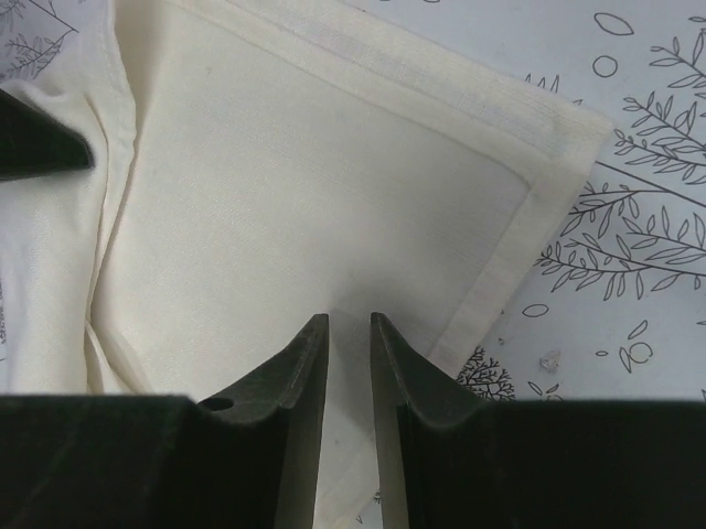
How far into the scene is pixel 40,148, counting from the camera?
[a] 173 millimeters
[b] 97 millimeters
[c] 54 millimeters
[d] 31 millimeters
a
Along the optical axis, what's the offset from pixel 535,25 to pixel 45,338?
[a] 193 millimeters
[b] 68 millimeters
[c] 326 millimeters
[d] 115 millimeters
b
When you look at this picture and think about how far things are from the camera, which would you say is nearer, pixel 376,220 or pixel 614,240?
[a] pixel 376,220
[b] pixel 614,240
b
How far away does pixel 383,150 sit from the point where this was shot?
[a] 528 millimeters
[b] 147 millimeters
[c] 279 millimeters
[d] 78 millimeters
b
How far into the scene is pixel 344,499, counting from the camera?
[a] 233 millimeters
[b] 165 millimeters
[c] 330 millimeters
[d] 468 millimeters
b
How far from pixel 45,338 is pixel 535,25?
[a] 230 millimeters
[b] 148 millimeters
a
Distance, pixel 614,240 to pixel 376,220?
[a] 73 millimeters
[b] 38 millimeters
a
